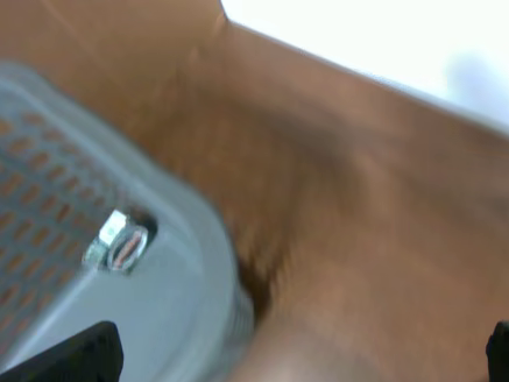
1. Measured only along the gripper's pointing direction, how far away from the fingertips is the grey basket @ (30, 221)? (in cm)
Roughly 26.6 centimetres.
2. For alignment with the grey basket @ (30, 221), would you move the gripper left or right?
Left.
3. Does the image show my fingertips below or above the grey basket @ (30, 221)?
Below.
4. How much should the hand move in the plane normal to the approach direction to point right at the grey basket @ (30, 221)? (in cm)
Left 27.5 centimetres, then down 10.7 centimetres.
